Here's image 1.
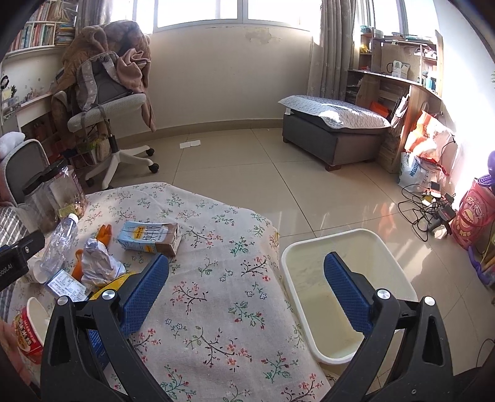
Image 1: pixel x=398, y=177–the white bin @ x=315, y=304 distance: 1126 mm
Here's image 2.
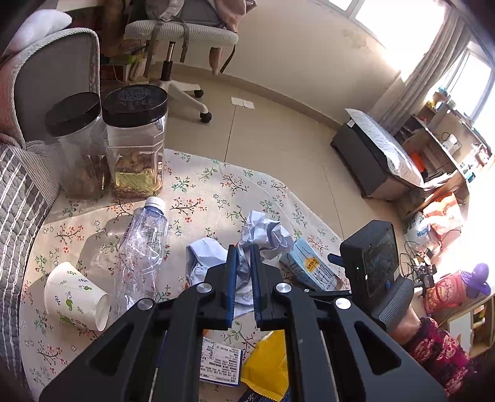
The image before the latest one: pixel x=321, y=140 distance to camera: 1034 mm
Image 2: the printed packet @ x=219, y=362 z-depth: 165 mm
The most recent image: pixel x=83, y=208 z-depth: 232 mm
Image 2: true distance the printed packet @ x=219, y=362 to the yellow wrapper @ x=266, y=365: 59 mm
